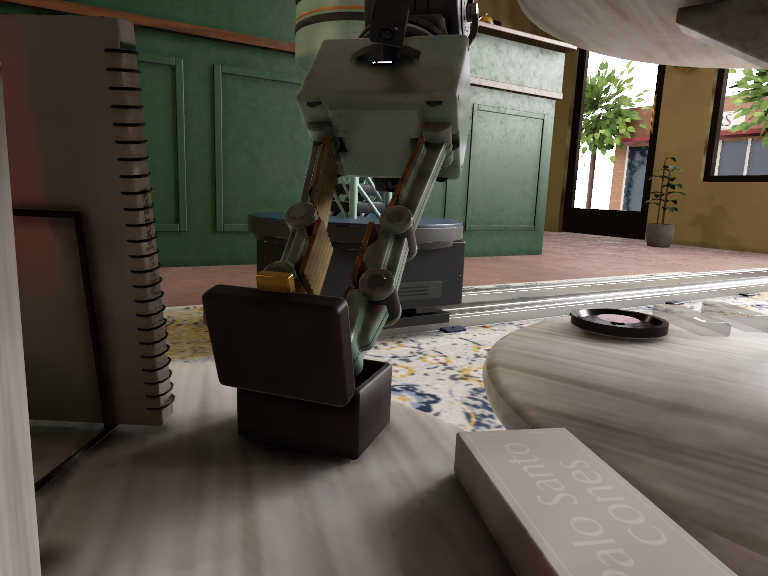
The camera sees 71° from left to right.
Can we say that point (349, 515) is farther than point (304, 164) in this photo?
No

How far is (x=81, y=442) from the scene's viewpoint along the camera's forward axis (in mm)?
292

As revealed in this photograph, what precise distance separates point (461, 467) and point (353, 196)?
0.96 metres

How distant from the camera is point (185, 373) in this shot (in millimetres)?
406

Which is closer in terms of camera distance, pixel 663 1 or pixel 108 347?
pixel 108 347

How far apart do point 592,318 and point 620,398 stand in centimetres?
24.4

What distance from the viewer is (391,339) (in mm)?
1173

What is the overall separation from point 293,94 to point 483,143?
104.9cm

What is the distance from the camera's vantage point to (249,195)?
7.289 feet

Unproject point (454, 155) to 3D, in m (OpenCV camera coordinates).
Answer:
(0.053, -0.099, 0.404)

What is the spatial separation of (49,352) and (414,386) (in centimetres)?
65.5

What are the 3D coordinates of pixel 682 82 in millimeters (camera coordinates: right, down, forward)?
(2353, -1620, 4254)

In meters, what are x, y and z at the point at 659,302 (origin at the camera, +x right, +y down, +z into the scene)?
(0.869, 0.046, 1.703)

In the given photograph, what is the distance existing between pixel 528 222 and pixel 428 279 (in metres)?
2.05

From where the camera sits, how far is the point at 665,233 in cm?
397.0

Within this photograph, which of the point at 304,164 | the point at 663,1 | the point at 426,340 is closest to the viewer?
the point at 663,1

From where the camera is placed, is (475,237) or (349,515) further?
(475,237)

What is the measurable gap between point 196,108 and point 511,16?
4328 millimetres

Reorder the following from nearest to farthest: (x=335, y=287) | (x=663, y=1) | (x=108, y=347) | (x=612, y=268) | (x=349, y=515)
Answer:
(x=349, y=515) < (x=108, y=347) < (x=663, y=1) < (x=335, y=287) < (x=612, y=268)

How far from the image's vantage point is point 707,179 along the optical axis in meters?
4.17

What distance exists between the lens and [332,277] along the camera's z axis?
3.439 ft

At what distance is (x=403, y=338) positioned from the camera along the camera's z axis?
1.19 meters

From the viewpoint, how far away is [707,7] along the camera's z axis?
44.4cm
